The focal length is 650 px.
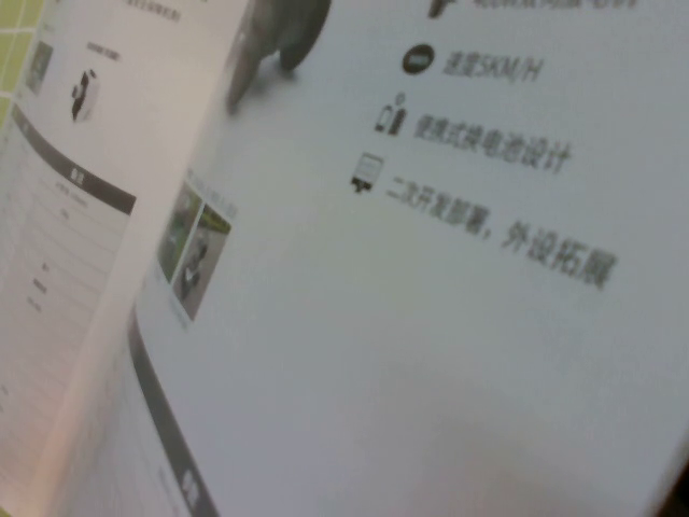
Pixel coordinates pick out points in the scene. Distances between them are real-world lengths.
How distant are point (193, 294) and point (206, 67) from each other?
0.076 meters

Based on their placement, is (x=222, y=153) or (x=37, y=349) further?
(x=37, y=349)

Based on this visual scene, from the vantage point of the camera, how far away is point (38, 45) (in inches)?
11.89

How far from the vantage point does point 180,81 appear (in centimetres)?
21.6

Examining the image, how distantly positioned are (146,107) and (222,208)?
7.7cm

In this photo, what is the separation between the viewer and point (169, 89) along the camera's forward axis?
22.0cm

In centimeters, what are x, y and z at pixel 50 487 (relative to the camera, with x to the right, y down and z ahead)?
(-10.9, 8.0, 24.5)

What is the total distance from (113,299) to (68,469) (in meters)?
0.062

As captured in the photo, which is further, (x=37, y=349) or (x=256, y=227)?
(x=37, y=349)

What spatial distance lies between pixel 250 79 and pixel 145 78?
71 millimetres

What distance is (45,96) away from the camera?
28.7cm

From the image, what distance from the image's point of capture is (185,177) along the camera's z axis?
0.657ft

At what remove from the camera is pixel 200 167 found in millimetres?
190

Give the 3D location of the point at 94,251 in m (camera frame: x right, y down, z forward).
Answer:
(-0.092, -0.008, 0.242)

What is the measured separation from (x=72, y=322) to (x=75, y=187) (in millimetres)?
53

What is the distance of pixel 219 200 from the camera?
0.176m

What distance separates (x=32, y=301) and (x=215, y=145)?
0.133 meters

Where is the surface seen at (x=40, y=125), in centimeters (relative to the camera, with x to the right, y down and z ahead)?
(-13.1, -6.4, 28.7)

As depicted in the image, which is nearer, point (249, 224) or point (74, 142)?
point (249, 224)

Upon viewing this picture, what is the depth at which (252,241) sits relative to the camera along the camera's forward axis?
0.519 feet

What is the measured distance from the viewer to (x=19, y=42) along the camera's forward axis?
0.320 metres
